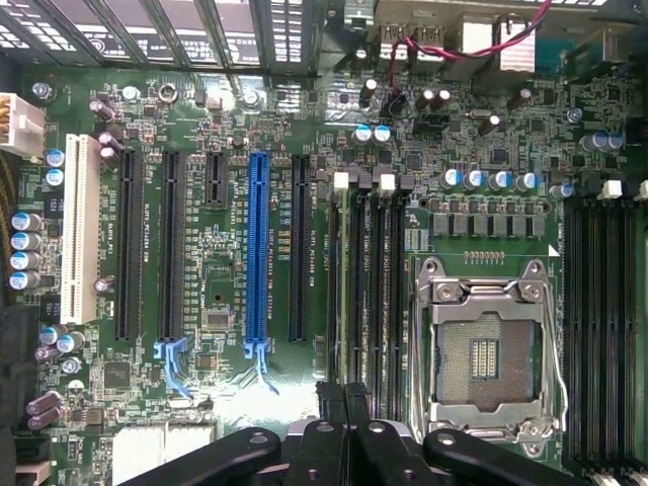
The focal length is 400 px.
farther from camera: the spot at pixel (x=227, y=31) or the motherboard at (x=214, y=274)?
In this photo, of the spot at pixel (x=227, y=31) and the motherboard at (x=214, y=274), the more distant one is the motherboard at (x=214, y=274).
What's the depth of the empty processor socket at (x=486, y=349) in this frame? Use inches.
The depth of the empty processor socket at (x=486, y=349) is 8.0 inches.
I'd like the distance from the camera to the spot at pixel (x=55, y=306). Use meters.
The distance from the camera to the spot at pixel (x=55, y=306) is 0.188 meters.
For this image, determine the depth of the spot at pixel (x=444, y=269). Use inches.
From the lens, the spot at pixel (x=444, y=269) is about 8.1 inches away.
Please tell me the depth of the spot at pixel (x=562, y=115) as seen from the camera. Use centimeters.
From the viewpoint of this photo, the spot at pixel (x=562, y=115) is 21.4 centimeters away.
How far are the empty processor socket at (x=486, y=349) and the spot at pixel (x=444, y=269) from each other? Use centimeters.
The empty processor socket at (x=486, y=349) and the spot at pixel (x=444, y=269) sit about 4.6 centimeters from each other.
